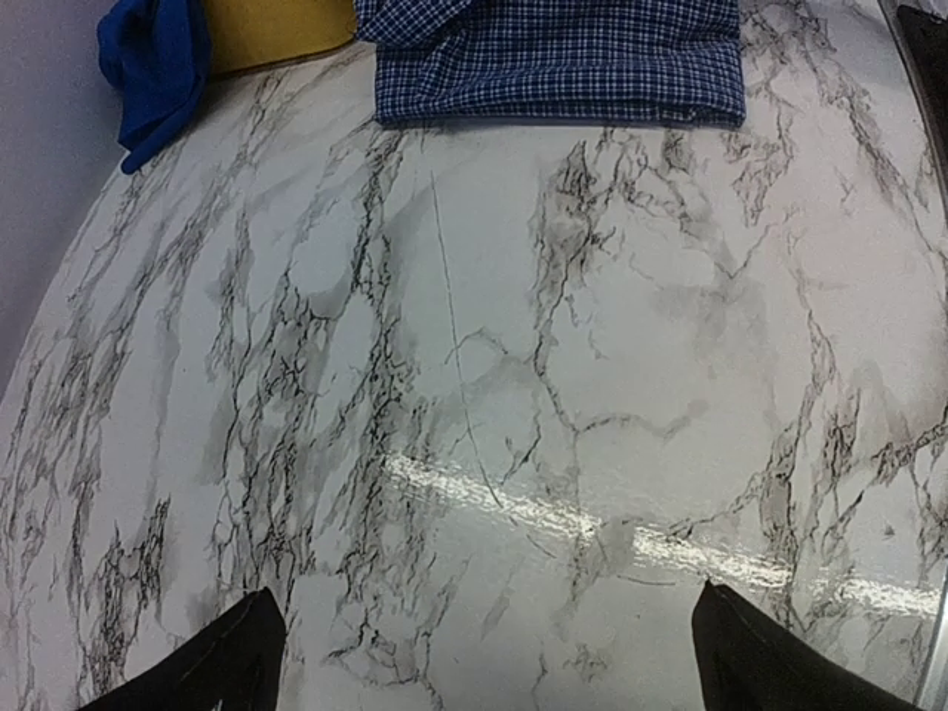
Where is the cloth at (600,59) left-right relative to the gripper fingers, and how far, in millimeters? 65 mm right
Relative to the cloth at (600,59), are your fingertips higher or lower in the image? lower
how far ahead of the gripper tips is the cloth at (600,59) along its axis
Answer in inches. 9.0 in
